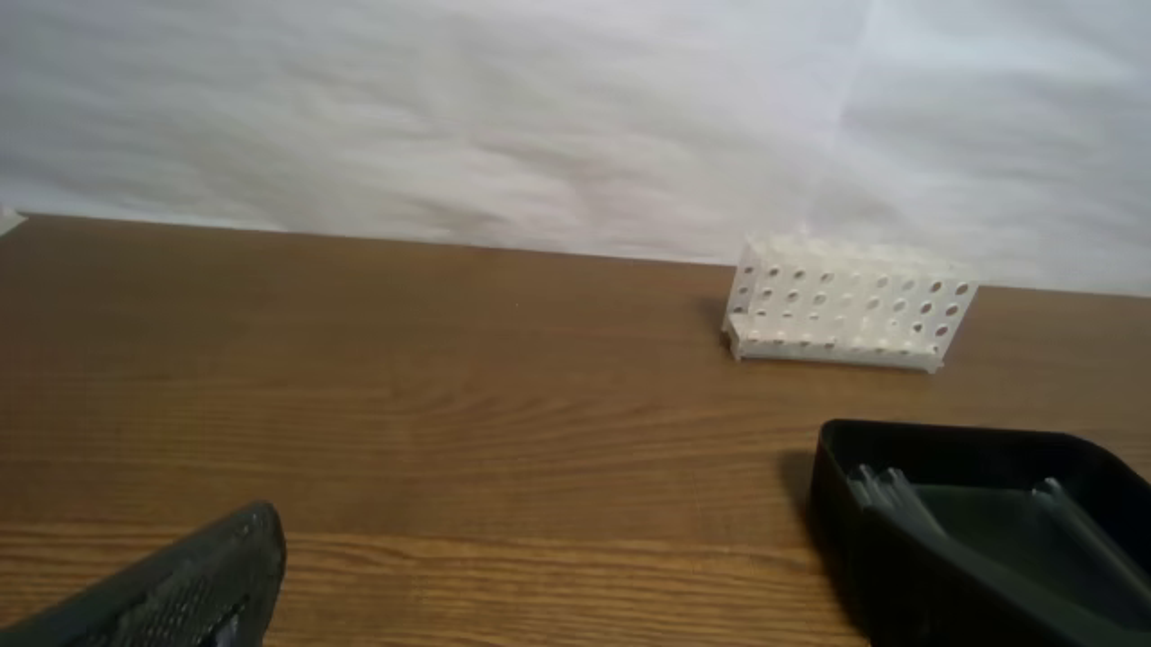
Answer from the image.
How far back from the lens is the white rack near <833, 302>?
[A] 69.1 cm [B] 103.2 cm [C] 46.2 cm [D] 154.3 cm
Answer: C
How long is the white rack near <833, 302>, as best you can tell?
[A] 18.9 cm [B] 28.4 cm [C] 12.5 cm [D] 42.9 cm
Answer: A
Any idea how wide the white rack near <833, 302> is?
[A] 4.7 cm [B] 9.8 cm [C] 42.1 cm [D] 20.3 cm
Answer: B
